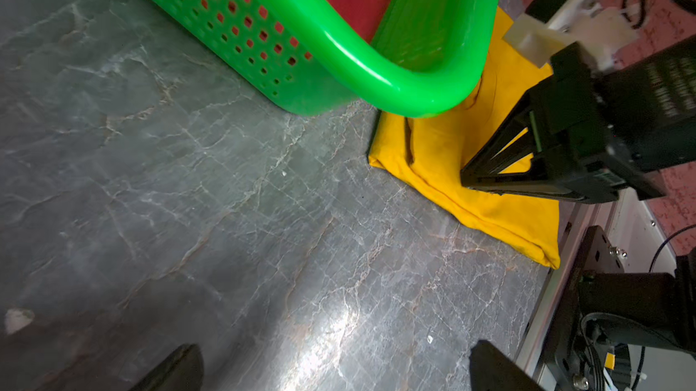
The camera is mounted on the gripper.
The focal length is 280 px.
Measured at the fingertips, my distance to the bright green basket at pixel x=369, y=75 is 8.9 cm.
The sideways correction needed to align the end effector with the mustard yellow t-shirt at pixel x=434, y=152 is 8.2 cm to the right.
Along where the gripper points, the separation between its tips and the mustard yellow t-shirt at pixel x=434, y=152 is 15.6 cm.
In tool coordinates, the vertical delta from the gripper's pointing axis to the mustard yellow t-shirt at pixel x=434, y=152 is 1.5 cm up.
